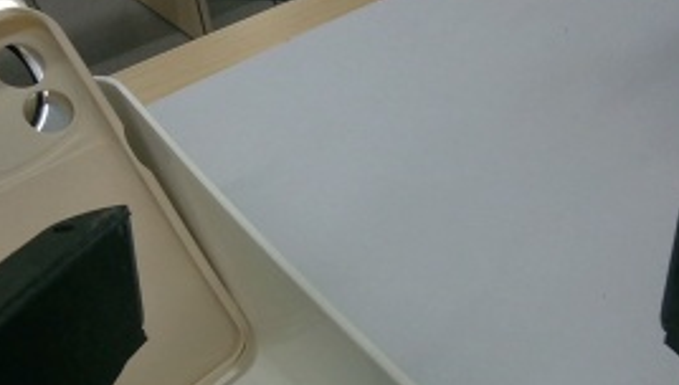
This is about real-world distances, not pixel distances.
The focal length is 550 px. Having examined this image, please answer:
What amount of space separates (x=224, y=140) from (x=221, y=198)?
7.21 inches

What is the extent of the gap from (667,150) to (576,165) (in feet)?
0.195

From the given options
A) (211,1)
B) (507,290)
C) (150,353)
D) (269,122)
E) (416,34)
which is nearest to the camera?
(150,353)

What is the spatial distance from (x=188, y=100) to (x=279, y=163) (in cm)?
10.4

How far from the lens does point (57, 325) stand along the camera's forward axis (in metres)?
0.071

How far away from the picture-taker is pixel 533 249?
0.276 m

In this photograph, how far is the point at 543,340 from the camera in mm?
239

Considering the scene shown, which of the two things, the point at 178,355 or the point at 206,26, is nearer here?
the point at 178,355

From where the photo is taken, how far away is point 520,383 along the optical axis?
0.738ft

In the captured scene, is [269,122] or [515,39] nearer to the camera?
[269,122]

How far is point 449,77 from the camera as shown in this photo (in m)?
0.396

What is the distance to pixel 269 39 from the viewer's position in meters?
0.499

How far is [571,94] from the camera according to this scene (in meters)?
0.371

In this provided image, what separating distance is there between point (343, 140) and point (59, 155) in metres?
0.172

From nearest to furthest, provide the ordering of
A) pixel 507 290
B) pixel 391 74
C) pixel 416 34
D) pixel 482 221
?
pixel 507 290
pixel 482 221
pixel 391 74
pixel 416 34

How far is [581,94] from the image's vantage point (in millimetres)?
370

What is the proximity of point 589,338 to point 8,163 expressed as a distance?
9.83 inches

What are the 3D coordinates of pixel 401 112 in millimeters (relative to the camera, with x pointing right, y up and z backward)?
(42, 54, -367)

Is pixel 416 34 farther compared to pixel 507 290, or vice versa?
pixel 416 34

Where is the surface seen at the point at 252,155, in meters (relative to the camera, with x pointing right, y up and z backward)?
(-0.054, 0.023, -0.344)

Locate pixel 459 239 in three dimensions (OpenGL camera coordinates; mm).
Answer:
(63, -24, -284)

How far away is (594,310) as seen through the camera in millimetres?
249

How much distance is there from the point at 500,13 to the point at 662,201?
0.232 m
